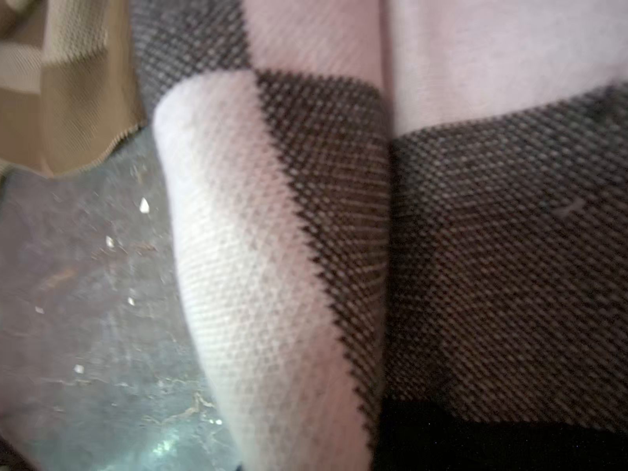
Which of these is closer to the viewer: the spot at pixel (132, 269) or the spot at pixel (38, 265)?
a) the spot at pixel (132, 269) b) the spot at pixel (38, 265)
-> a
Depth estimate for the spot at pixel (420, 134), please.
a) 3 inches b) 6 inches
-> a
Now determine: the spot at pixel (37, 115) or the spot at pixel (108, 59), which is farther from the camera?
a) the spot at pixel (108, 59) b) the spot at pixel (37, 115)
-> b
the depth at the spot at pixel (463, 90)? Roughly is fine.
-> 3 inches
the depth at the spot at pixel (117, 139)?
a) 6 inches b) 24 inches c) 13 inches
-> a
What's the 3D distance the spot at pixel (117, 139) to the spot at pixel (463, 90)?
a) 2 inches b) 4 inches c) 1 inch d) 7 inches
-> d
